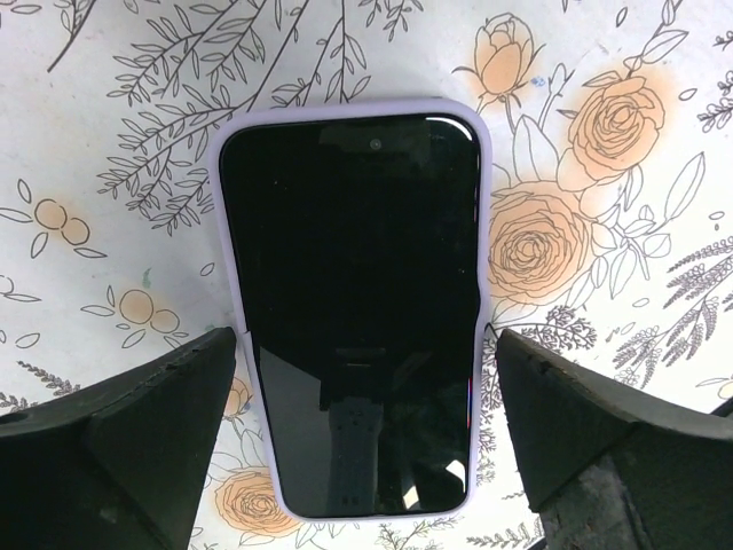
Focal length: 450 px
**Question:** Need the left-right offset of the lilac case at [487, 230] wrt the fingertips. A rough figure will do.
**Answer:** 37 mm right

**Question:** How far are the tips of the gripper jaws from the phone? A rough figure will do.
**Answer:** 16 mm

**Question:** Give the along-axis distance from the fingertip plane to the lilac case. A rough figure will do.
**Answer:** 14 mm

